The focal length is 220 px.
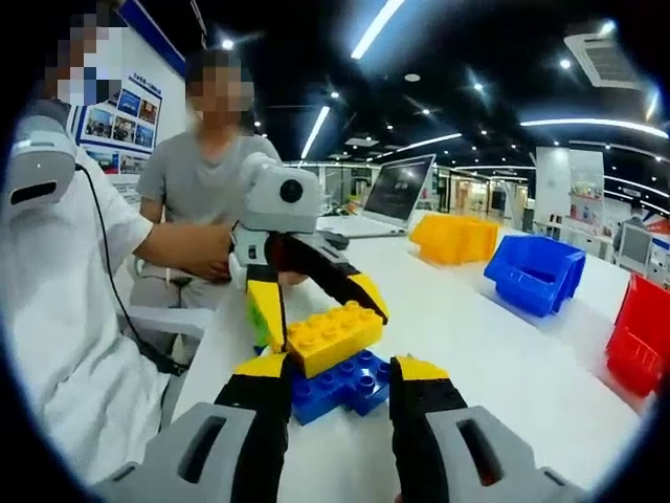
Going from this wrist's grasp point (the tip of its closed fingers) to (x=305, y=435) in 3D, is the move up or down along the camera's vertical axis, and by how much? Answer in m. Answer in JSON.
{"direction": "down", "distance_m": 0.046}

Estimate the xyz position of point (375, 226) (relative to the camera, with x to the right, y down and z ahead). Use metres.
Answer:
(0.109, -0.083, 0.668)

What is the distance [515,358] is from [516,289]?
4.35 inches

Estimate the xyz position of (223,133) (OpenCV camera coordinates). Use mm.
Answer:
(-314, -326, 473)

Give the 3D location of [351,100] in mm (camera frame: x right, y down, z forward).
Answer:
(213, -2817, 3333)

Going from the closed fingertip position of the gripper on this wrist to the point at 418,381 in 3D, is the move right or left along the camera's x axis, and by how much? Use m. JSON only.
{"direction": "right", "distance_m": 0.023}

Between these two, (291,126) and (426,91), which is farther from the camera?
(291,126)

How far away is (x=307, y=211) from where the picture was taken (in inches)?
8.49

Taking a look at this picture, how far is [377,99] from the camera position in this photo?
3186 mm

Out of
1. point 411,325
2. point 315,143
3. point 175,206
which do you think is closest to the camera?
point 411,325

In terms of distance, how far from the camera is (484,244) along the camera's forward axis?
370 mm

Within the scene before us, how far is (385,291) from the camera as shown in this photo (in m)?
0.272

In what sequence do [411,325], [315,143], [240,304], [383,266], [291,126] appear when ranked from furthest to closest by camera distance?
[315,143] > [291,126] > [383,266] > [240,304] > [411,325]

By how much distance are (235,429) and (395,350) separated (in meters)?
0.147

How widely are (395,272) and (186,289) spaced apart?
0.556m

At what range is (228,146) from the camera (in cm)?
51.6

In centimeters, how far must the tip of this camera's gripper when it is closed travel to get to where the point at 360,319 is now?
1.6

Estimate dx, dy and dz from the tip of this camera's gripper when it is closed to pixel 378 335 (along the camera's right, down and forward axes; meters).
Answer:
(0.015, 0.000, 0.012)

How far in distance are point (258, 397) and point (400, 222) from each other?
24.03 inches

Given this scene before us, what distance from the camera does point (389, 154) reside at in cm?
543.5

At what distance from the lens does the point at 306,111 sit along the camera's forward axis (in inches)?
151.28

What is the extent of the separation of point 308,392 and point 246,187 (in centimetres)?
19.2

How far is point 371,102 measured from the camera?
333.7 cm

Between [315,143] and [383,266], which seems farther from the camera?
[315,143]

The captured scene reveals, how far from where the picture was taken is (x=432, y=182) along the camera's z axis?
5.027m

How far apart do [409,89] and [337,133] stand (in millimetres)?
2507

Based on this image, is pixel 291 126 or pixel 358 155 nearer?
pixel 291 126
